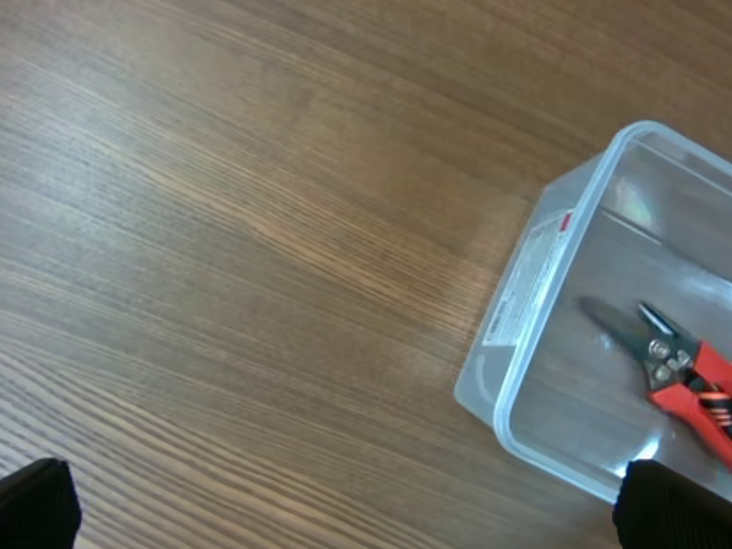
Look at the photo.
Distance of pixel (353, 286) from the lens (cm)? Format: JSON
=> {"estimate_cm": 36.2}
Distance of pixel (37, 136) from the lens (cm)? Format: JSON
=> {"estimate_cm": 33.4}
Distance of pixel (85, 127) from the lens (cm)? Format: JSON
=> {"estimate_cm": 33.9}
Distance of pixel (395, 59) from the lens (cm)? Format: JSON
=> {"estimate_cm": 37.8}
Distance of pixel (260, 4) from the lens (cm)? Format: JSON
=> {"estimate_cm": 36.5}
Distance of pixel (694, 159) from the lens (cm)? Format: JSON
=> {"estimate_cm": 30.2}
